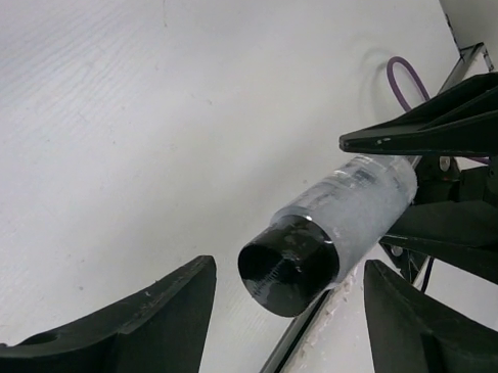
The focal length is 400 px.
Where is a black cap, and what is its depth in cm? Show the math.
Pixel: (289, 264)
Edges: (254, 298), (322, 230)
Size in the image = sqrt((322 - 254)^2 + (298 - 230)^2) = 96 px
Actual size ≈ 3.4 cm
Depth = focal length * actual size / size in the image = 400 * 3.4 / 96 = 14.2 cm
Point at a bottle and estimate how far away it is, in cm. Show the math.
Pixel: (319, 236)
Edges: (298, 196), (360, 257)
Size in the image = sqrt((360 - 298)^2 + (257 - 196)^2) = 87 px
Actual size ≈ 3.2 cm
Depth = focal length * actual size / size in the image = 400 * 3.2 / 87 = 14.7 cm
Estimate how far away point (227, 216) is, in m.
0.365
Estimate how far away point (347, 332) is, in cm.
48.7
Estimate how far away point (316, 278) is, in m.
0.133
